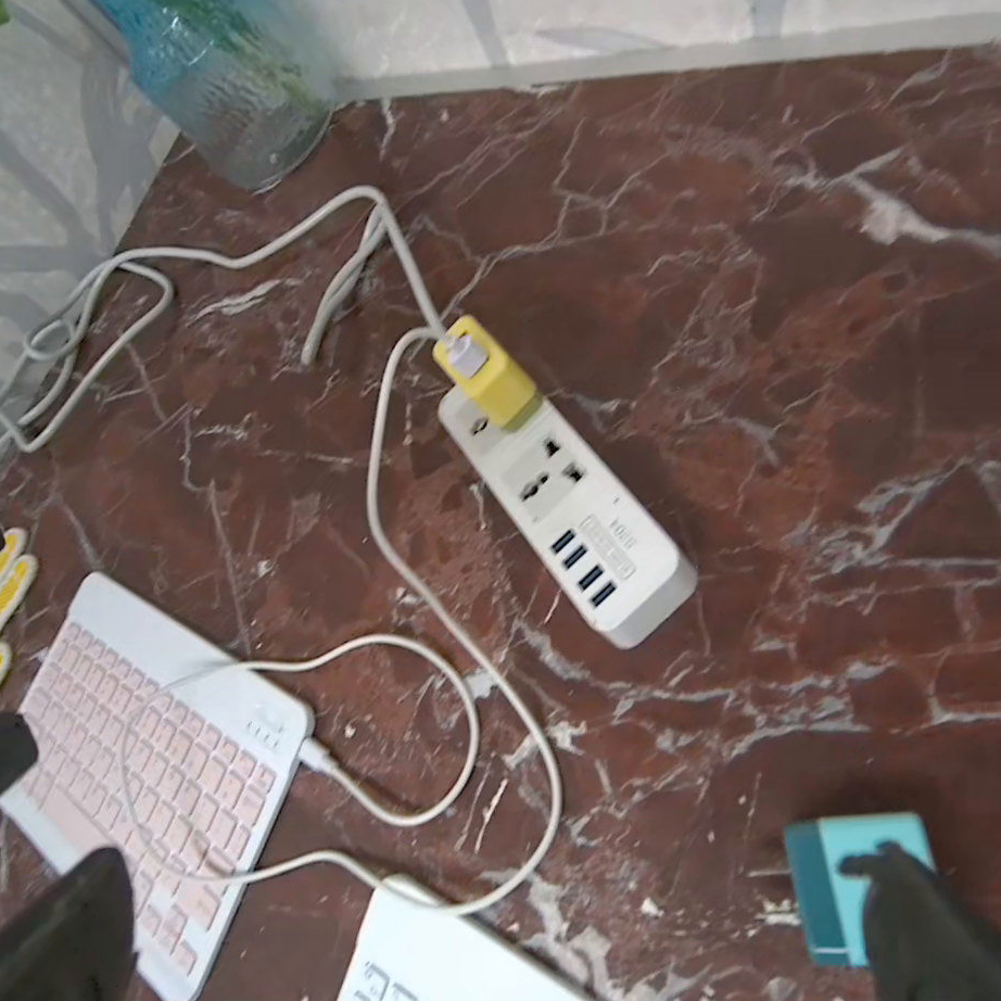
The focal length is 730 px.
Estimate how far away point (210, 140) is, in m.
0.599
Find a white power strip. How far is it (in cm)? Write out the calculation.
Pixel: (621, 568)
Endpoints: (523, 534), (605, 465)
Span in the image = sqrt((605 - 523)^2 + (534 - 465)^2) = 107 px
Physical span: about 4.9 cm
Depth = focal length * physical span / span in the image = 730 * 4.9 / 107 = 33.4 cm
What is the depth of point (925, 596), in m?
0.291
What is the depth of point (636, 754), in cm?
32.0
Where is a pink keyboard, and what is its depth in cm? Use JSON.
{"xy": [216, 735], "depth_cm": 42.4}
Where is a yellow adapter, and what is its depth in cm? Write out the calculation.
Pixel: (469, 355)
Endpoints: (448, 333), (526, 415)
Span in the image = sqrt((526 - 448)^2 + (415 - 333)^2) = 113 px
Physical span: about 5.6 cm
Depth = focal length * physical span / span in the image = 730 * 5.6 / 113 = 36.2 cm
